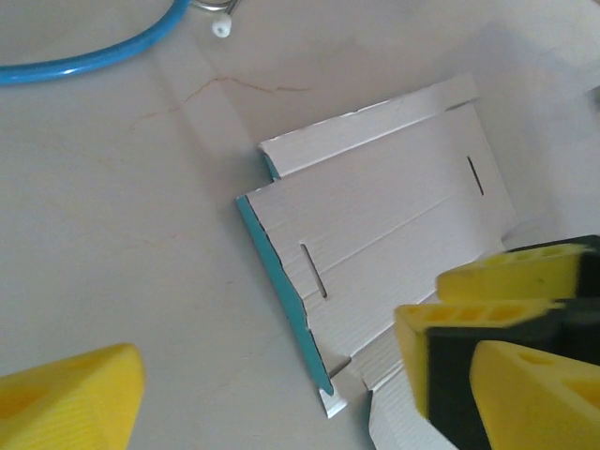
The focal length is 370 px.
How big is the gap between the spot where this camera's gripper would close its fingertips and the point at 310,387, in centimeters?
15.5

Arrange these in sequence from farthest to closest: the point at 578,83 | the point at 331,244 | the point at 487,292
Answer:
the point at 578,83
the point at 331,244
the point at 487,292

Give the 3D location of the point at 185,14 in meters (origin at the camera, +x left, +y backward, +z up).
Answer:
(0.073, -0.232, 0.133)

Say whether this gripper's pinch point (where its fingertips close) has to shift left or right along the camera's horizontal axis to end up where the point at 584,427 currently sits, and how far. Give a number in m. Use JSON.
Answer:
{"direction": "right", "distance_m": 0.044}

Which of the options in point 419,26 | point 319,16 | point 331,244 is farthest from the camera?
point 419,26

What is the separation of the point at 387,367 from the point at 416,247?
9.4cm

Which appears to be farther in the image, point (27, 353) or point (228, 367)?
point (228, 367)

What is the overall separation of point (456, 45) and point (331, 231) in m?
0.244

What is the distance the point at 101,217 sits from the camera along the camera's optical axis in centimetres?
19.3

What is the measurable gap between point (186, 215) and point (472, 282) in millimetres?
156

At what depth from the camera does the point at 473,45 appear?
37.2 centimetres

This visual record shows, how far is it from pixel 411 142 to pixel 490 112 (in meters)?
0.122

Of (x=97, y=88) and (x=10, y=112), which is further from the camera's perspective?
(x=97, y=88)

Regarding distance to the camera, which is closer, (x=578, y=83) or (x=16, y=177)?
(x=16, y=177)

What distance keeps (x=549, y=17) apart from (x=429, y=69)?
0.841 feet

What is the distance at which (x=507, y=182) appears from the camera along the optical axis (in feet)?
1.190

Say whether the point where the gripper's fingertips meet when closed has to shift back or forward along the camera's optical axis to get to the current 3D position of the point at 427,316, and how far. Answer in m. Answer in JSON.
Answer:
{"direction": "forward", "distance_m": 0.041}

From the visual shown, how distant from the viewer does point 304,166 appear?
256 mm

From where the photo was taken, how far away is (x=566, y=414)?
62 mm

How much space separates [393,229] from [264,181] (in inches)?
4.30

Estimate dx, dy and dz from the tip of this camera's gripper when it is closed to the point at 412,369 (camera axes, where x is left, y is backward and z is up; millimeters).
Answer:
(-37, -34, -16)

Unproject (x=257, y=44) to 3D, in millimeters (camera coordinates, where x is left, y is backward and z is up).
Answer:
(30, -253, 124)

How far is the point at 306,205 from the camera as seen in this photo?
0.252m

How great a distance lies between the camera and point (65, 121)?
192 mm

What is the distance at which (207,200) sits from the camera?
0.725 ft

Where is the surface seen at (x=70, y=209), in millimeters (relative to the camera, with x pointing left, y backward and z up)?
(117, -187, 8)

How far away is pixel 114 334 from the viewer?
18.7 cm
